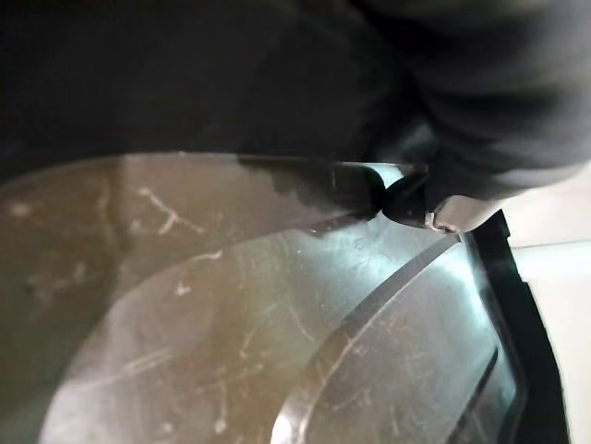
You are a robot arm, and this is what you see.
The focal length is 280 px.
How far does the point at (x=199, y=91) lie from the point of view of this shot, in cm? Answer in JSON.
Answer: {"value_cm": 7.4}
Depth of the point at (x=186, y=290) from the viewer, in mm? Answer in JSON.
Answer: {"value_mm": 76}
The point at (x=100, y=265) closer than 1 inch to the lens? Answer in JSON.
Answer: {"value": false}
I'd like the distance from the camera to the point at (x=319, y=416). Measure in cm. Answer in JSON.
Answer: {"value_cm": 9.2}
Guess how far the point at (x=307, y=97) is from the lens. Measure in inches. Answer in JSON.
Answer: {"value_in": 3.2}
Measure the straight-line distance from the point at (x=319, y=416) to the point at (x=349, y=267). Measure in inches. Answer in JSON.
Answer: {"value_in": 2.0}
